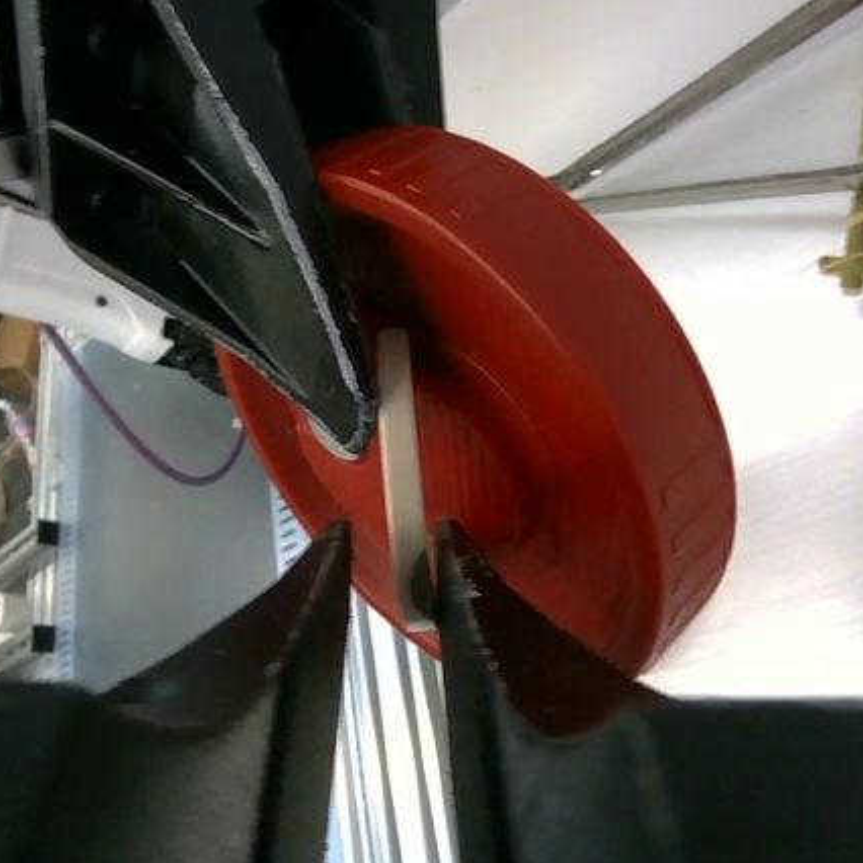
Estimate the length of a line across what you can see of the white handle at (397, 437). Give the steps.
Physical span: about 5.1 cm
Opposite edges: (386, 331), (419, 631)
Span in the image = sqrt((419 - 386)^2 + (631 - 331)^2) = 302 px
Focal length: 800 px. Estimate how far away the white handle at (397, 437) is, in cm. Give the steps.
Distance = focal length * physical span / span in the image = 800 * 5.1 / 302 = 13.5 cm
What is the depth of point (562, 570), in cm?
13.5
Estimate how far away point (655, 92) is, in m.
0.466
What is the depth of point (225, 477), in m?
0.693
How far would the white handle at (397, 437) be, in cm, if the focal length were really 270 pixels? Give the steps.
Distance = focal length * physical span / span in the image = 270 * 5.1 / 302 = 4.6 cm
